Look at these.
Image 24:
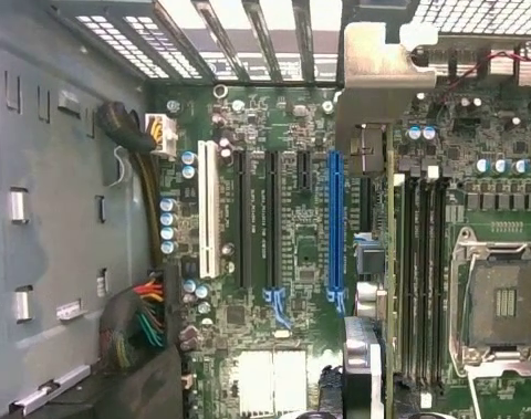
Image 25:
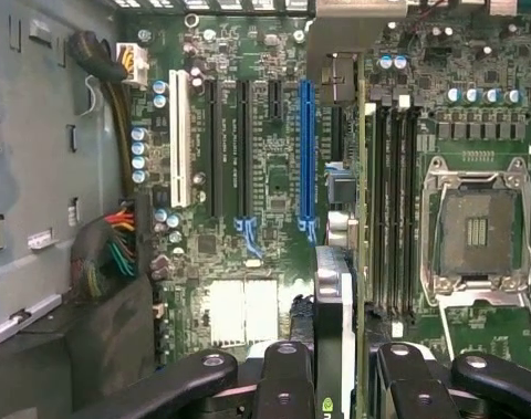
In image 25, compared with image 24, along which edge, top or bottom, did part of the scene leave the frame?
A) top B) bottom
A
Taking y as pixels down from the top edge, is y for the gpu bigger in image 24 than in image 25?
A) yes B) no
A
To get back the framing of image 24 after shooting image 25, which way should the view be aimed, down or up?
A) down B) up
B
